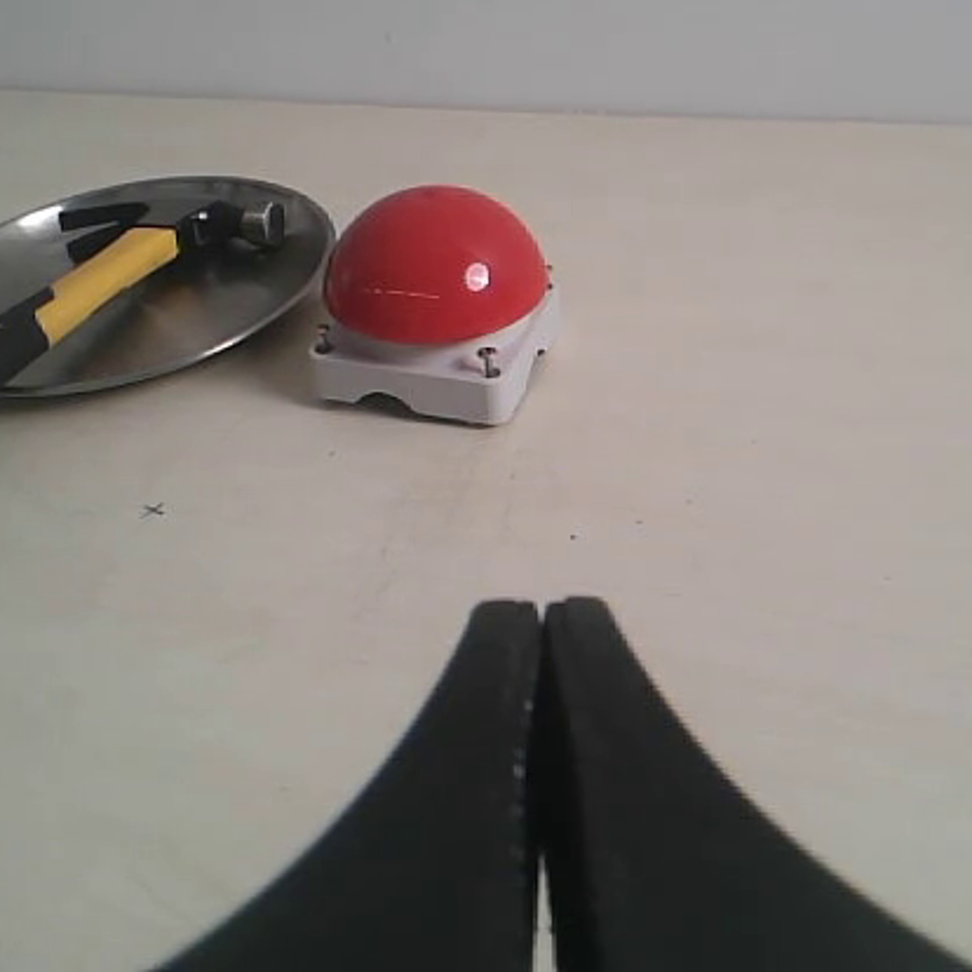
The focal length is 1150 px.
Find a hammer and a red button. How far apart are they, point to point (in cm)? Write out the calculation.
Hammer: pixel (139, 238), depth ≈ 50.5 cm
Red button: pixel (435, 266), depth ≈ 43.5 cm
Difference across the image ≈ 13.5 cm
Depth difference = 50.5 - 43.5 = 7.0 cm
Straight-line distance = √(difference across the image² + depth difference²) = √(13.5² + 7.0²) = 15.2 cm
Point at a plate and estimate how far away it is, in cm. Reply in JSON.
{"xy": [212, 301], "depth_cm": 54.8}
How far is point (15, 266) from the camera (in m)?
0.587
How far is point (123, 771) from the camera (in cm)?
32.5
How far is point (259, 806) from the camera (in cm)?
31.2
